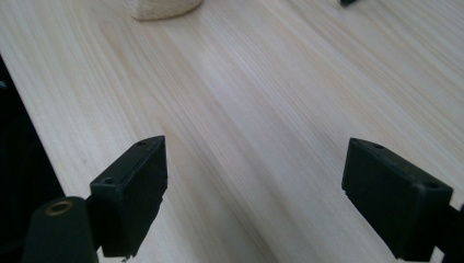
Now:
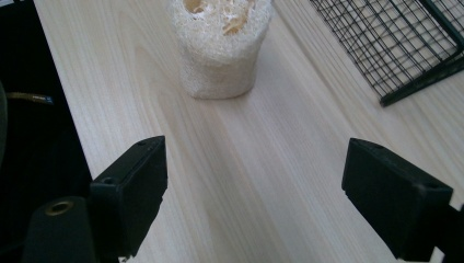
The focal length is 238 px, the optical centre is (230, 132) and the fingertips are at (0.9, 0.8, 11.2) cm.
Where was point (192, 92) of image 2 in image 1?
[134, 14]
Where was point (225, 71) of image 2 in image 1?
out of view
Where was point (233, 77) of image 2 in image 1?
out of view
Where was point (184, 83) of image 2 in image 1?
[124, 5]
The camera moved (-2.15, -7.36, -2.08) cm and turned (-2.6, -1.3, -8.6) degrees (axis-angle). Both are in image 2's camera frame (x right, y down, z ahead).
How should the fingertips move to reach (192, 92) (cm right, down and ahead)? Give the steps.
Match in image 1: (134, 14)
Lens distortion: small
Corrected for the turn = (134, 14) rotated by (2.6, 1.3, 8.6) degrees = (158, -12)
Parallax in y = -12 − 92 = -104 px
Pixels from centre = -12 − 132 = -144 px
Depth = (focal length × move down − pixels from centre × move ahead) / parallax = (238 × (-7.36) − (-144) × (-2.08)) / (-104) = (-1751.68 − 299.52) / (-104) = -2051.2 / (-104) = 19.7 cm
Right of the camera = (x − centre x) × depth / focal length = (192 − 230) × 19.7 / 238 = -3.1 cm
Down from the camera = (y − centre y) × depth / focal length = (92 − 132) × 19.7 / 238 = -3.3 cm
From the fingertips = (right, down, depth) − fingertips = (-3.1, -3.3, 19.7) − (0.9, 0.8, 11.2) = (-4.0, -4.1, 8.5) cm
Would closing now pinch that exact spot? no
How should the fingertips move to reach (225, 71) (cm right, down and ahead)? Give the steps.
Match in image 1: out of view, so can't triangulate
Depth ≈ 15.7 cm
Right of the camera = (x − centre x) × depth / focal length = (225 − 230) × 15.7 / 238 = -0.3 cm
Down from the camera = (y − centre y) × depth / focal length = (71 − 132) × 15.7 / 238 = -4.0 cm
From the fingertips = (right, down, depth) − fingertips = (-0.3, -4.0, 15.7) − (0.9, 0.8, 11.2) = (-1.2, -4.8, 4.5) cm
Would closing now pinch that exact spot? no
